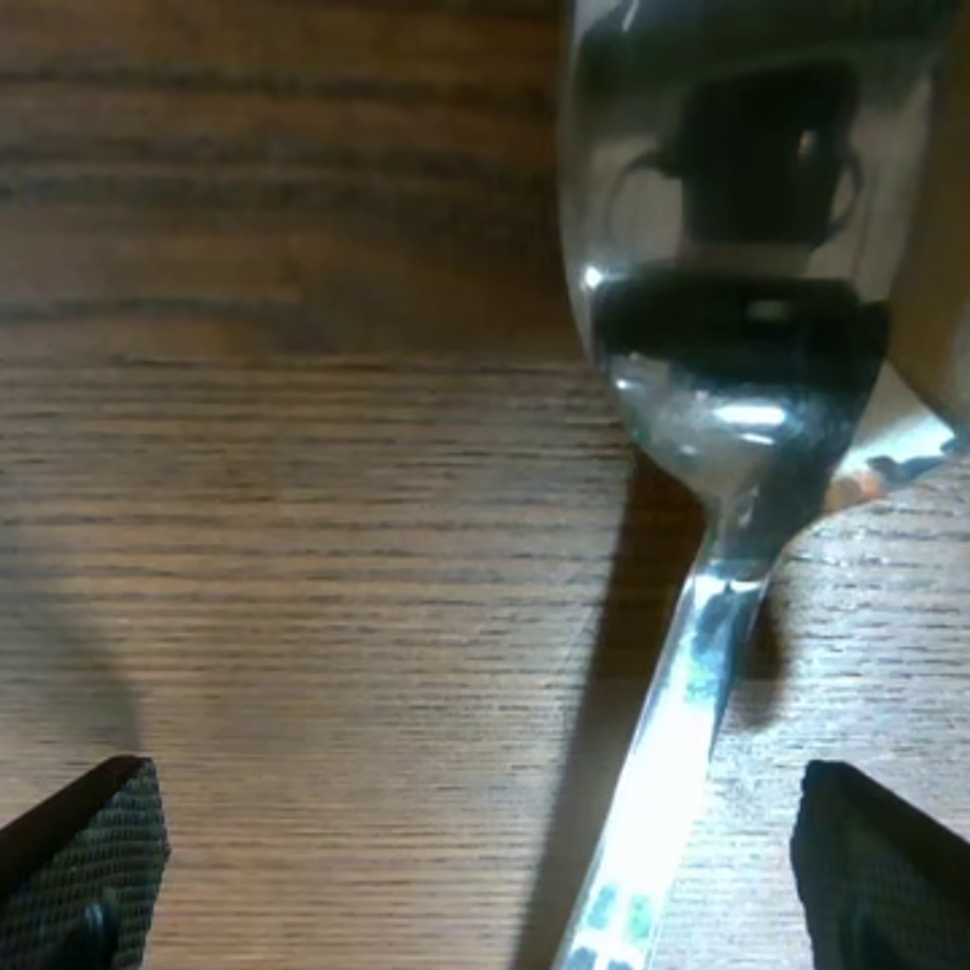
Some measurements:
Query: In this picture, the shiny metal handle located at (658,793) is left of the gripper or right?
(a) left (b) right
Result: b
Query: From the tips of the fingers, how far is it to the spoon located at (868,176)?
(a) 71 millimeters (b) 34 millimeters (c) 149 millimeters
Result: a
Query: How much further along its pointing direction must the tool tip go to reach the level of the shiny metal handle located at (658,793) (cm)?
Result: 0.6 centimeters
